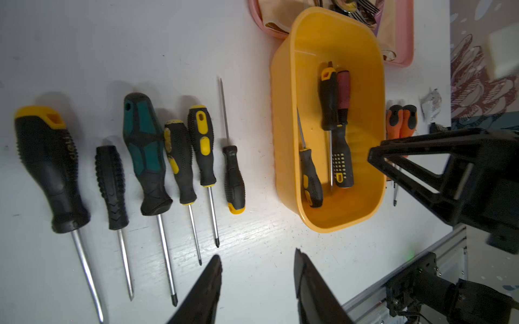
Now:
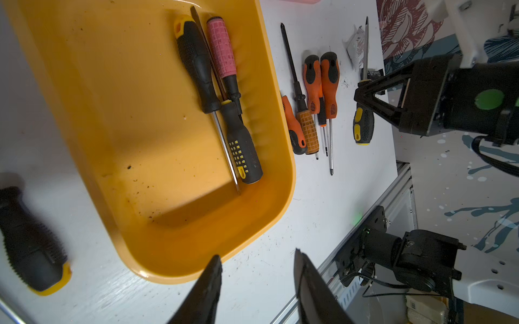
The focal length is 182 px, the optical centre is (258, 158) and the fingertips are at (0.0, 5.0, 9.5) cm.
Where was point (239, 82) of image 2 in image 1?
[348, 114]
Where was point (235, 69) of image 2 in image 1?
[348, 105]
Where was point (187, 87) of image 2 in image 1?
[316, 111]
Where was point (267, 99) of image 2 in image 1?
[367, 129]
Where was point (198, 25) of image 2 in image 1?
[335, 75]
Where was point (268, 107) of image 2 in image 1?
[367, 135]
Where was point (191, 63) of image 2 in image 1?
[325, 97]
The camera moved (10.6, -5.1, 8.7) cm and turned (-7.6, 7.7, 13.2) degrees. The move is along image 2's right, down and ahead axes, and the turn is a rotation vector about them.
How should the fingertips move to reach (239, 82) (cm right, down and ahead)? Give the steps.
Match in image 1: (348, 114)
Lens distortion: small
Without the rotation = (348, 114) rotated by (7.6, -7.7, -13.2) degrees = (308, 74)
Disparity in x = 308 − 239 = 69 px
Pixels from centre = 308 − 258 = 50 px
Depth = (focal length × move right − pixels from centre × move ahead) ÷ disparity = (182 × 10.6 − 50 × 8.7) ÷ 69 = (1929.2 − 435) ÷ 69 = 1494.2 ÷ 69 = 21.7 cm
Right of the camera ≈ -2.3 cm
Down from the camera ≈ -8.5 cm
Offset = (right, down, depth) − fingertips = (-2.3, -8.5, 21.7) − (0.0, 5.0, 9.5) = (-2.3, -13.5, 12.2) cm
Between the fingers? no
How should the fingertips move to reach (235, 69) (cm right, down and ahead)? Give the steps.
Match in image 1: (348, 105)
Lens distortion: small
Without the rotation = (348, 105) rotated by (7.6, -7.7, -13.2) degrees = (307, 64)
Disparity in x = 307 − 235 = 72 px
Pixels from centre = 307 − 258 = 49 px
Depth = (focal length × move right − pixels from centre × move ahead) ÷ disparity = (182 × 10.6 − 49 × 8.7) ÷ 72 = (1929.2 − 426.3) ÷ 72 = 1502.9 ÷ 72 = 20.9 cm
Right of the camera ≈ -2.6 cm
Down from the camera ≈ -9.6 cm
Offset = (right, down, depth) − fingertips = (-2.6, -9.6, 20.9) − (0.0, 5.0, 9.5) = (-2.6, -14.6, 11.4) cm
Between the fingers? no
